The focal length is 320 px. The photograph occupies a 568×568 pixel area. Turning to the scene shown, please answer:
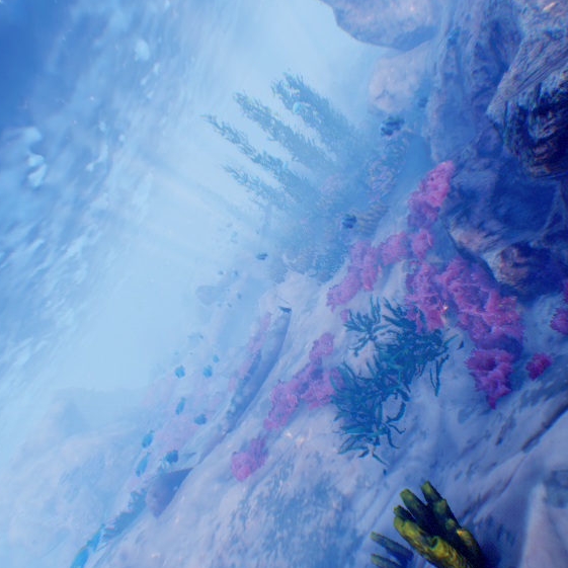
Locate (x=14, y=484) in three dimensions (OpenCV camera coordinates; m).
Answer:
(-19.67, 14.72, 23.59)

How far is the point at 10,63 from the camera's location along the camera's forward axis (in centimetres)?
976

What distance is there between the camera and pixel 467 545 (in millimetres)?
2569

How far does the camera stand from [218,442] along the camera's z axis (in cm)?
1322

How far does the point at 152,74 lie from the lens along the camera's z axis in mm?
19633

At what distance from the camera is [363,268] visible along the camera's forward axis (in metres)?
11.5

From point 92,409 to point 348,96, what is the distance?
3910 centimetres

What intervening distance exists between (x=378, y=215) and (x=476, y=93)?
585 centimetres

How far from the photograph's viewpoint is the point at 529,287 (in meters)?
6.05

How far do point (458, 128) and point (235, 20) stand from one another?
29.3 meters

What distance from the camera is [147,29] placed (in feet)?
52.9

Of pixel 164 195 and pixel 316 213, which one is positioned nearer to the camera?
pixel 316 213

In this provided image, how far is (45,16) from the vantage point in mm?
10000

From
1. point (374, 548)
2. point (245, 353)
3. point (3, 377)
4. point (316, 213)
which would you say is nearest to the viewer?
point (374, 548)

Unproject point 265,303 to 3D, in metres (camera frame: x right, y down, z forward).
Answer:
(-1.12, 1.27, 20.46)

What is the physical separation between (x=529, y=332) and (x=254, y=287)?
24746 millimetres

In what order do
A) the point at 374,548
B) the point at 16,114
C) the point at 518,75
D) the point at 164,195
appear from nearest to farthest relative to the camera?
the point at 518,75 < the point at 374,548 < the point at 16,114 < the point at 164,195

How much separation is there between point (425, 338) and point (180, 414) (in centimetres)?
1892

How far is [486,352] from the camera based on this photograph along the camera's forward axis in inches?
229

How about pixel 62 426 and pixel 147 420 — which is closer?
pixel 147 420

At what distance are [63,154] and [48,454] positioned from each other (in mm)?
22194

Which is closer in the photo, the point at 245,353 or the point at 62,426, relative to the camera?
the point at 245,353

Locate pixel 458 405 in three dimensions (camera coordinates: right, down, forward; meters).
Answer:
(3.58, 2.51, 6.44)
